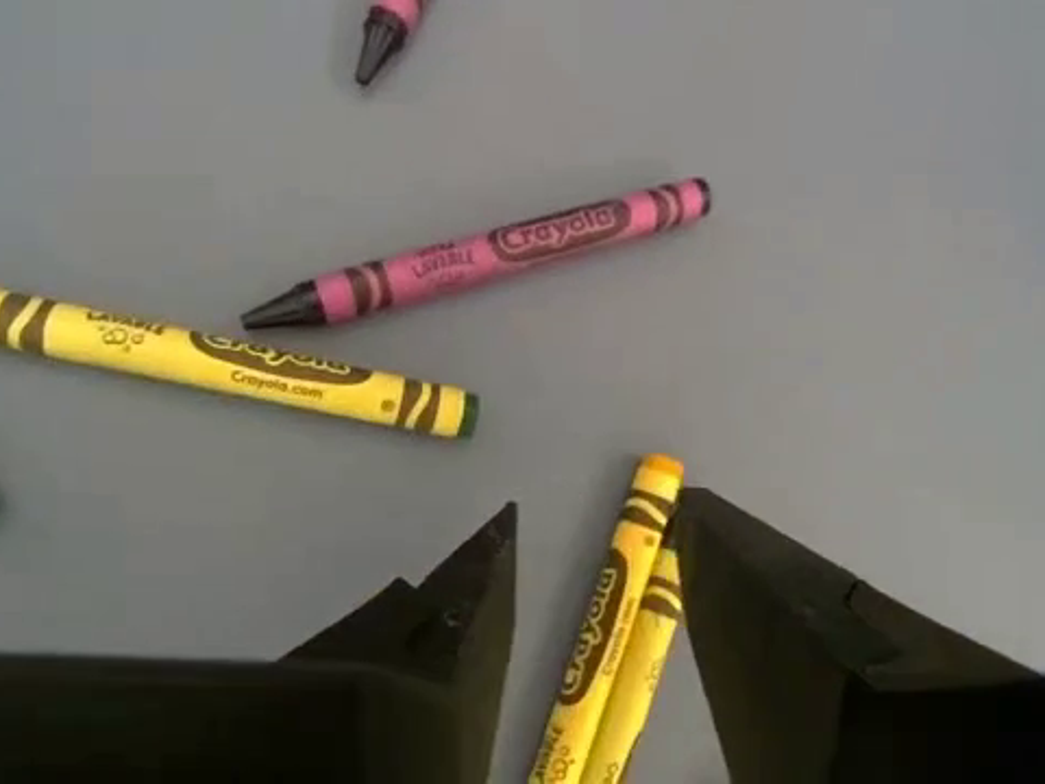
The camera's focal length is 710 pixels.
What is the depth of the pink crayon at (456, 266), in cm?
13.5
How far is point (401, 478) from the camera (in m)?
0.126
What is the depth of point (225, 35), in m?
0.123
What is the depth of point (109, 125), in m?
0.116
